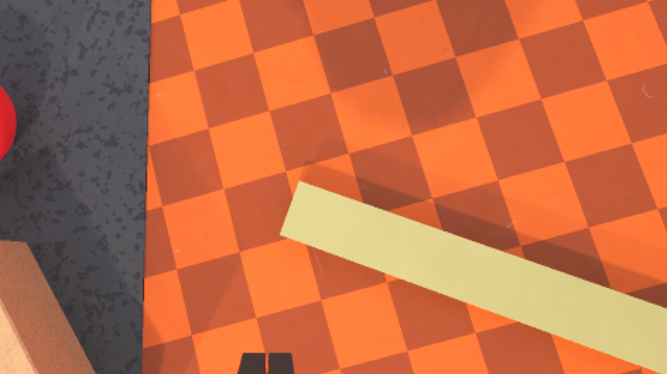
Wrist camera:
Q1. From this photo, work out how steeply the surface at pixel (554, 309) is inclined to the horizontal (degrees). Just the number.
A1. 0

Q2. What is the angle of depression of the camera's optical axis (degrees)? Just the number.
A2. 83

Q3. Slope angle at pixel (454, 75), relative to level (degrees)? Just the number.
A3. 0

